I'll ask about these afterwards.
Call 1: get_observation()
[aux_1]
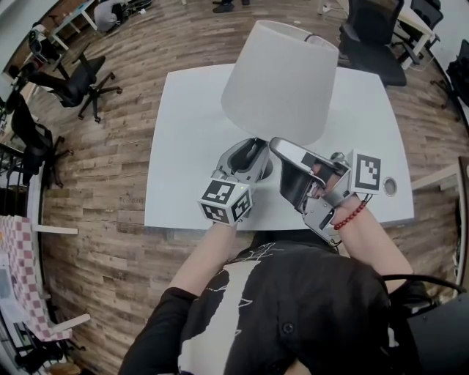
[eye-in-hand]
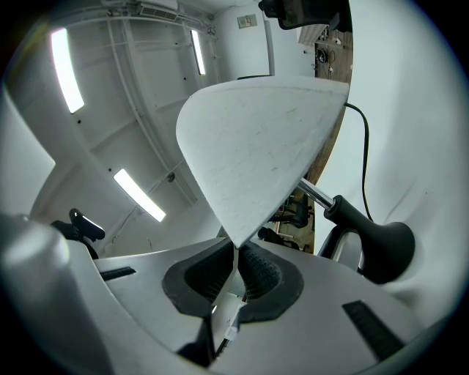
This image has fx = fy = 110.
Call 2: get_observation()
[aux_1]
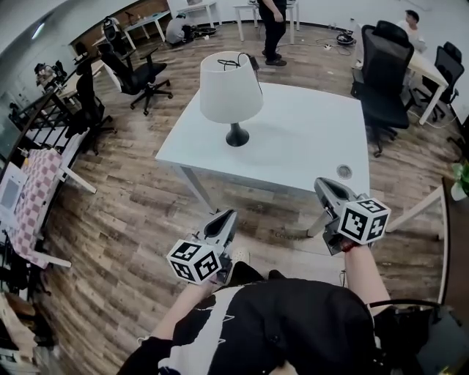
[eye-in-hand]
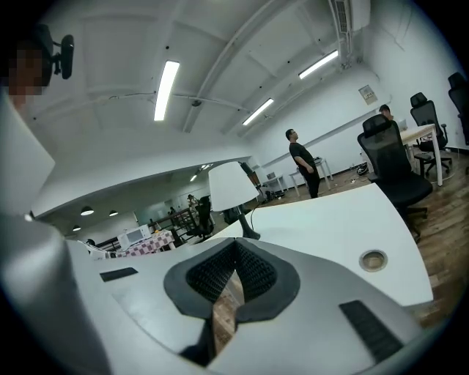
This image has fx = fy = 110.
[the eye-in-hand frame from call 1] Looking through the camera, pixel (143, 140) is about 6.2 feet away.
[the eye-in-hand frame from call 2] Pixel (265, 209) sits 2.9 feet from the camera.
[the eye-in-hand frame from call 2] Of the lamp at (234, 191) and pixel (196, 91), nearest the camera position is the lamp at (234, 191).
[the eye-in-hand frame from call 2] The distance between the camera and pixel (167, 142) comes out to 9.8 feet.
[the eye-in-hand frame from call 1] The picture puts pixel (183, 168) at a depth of 10.1 feet.
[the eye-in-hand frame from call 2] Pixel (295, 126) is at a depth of 11.8 feet.
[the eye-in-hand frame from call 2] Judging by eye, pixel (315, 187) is 6.1 feet from the camera.
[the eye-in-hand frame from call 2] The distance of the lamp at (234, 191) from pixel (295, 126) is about 14.7 feet.
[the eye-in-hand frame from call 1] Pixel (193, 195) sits 11.5 feet from the camera.
